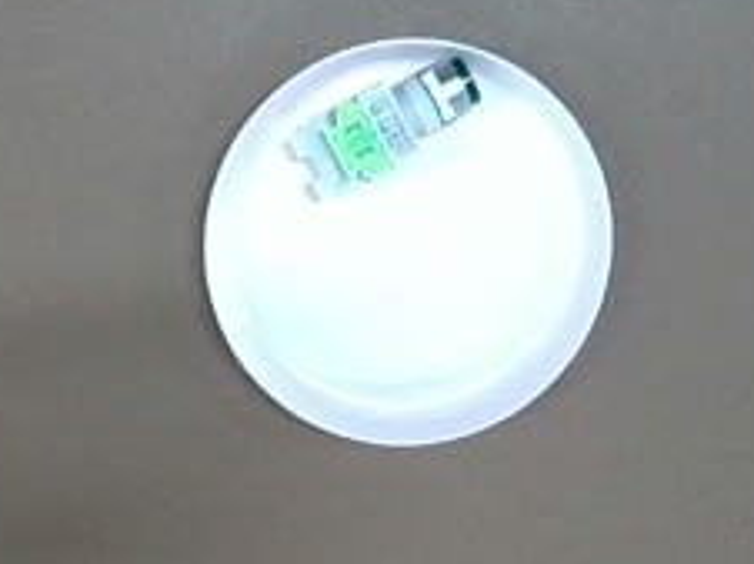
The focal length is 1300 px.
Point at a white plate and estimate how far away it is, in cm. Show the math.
Pixel: (405, 308)
Opposite edges: (263, 387), (553, 96)
Size in pixels = sqrt((553 - 263)**2 + (387 - 96)**2) = 411 px
Physical size ~ 18.4 cm
Depth = focal length * physical size / size in pixels = 1300 * 18.4 / 411 = 58.2 cm
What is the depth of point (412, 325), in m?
0.61
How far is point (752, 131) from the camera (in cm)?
58.6
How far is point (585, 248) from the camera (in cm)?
58.8
